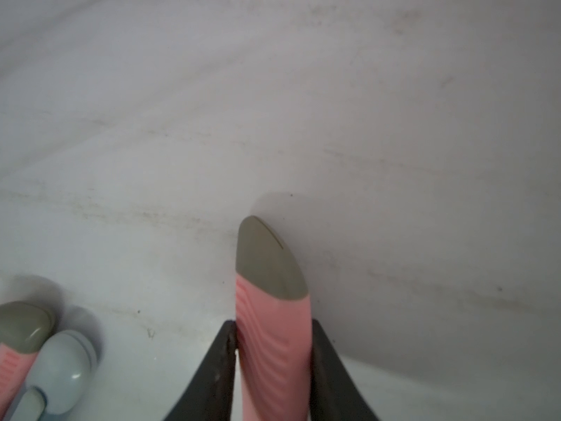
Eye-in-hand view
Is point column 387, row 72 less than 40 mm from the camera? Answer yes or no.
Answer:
No
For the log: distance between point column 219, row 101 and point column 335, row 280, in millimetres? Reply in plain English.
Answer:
Measured in 3D, the distance from point column 219, row 101 to point column 335, row 280 is 85 mm.
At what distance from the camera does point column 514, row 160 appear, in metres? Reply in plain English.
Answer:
Seen from the camera, point column 514, row 160 lies at a depth of 0.085 m.
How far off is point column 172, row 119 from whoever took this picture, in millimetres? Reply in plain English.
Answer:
The range from the camera to point column 172, row 119 is 100 mm.
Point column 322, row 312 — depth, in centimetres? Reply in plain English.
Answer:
From the lens, point column 322, row 312 is about 10.1 cm away.
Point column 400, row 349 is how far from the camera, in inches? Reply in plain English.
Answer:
The camera sees point column 400, row 349 at a depth of 3.9 in.
